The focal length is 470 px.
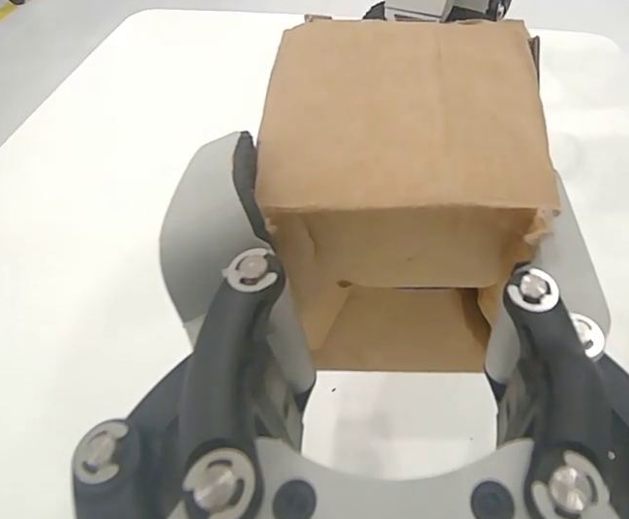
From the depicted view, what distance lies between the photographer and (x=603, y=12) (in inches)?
63.24

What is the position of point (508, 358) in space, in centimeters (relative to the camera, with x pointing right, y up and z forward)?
(3.8, -2.0, 9.1)

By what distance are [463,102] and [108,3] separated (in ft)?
7.81

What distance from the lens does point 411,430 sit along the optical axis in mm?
254

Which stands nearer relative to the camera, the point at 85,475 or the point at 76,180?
the point at 85,475

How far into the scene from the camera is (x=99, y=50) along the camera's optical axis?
51.8 cm

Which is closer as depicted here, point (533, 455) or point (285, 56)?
point (533, 455)

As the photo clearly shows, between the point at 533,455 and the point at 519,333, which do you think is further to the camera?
the point at 519,333

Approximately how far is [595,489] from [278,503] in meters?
0.04

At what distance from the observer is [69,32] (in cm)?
188.9

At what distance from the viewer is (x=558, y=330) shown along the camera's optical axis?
8.0 cm

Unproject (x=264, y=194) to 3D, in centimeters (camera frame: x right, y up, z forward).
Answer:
(-1.1, 1.5, 10.6)

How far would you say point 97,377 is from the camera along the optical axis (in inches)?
11.64

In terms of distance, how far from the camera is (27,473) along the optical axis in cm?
26.8

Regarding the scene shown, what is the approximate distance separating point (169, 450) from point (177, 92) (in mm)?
432

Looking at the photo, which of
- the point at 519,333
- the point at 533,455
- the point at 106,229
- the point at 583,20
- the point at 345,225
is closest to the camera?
the point at 533,455

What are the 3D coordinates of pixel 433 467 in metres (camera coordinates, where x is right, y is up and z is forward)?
(0.059, -0.104, 0.243)

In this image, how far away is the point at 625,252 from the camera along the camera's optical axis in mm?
298

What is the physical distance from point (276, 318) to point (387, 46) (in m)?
0.08

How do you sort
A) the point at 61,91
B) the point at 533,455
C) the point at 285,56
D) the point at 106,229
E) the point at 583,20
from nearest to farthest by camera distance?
the point at 533,455
the point at 285,56
the point at 106,229
the point at 61,91
the point at 583,20

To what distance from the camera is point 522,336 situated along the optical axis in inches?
3.30

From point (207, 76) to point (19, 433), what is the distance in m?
0.34

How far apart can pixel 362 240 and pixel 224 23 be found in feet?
1.71
